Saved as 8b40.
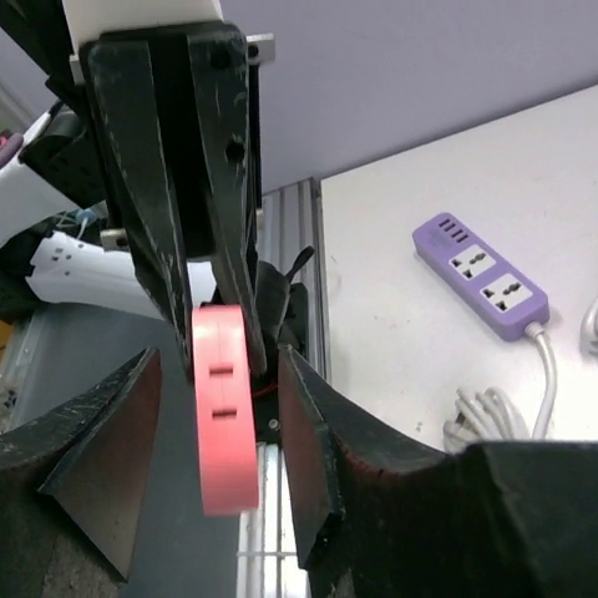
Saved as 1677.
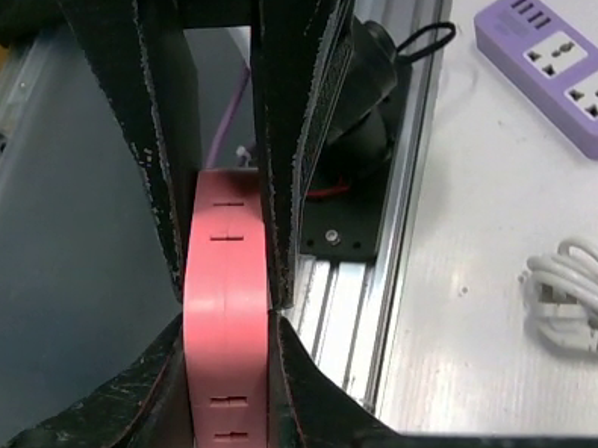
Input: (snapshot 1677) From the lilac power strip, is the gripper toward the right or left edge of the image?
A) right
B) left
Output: B
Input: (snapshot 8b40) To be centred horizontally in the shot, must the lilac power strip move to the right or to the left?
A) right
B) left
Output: B
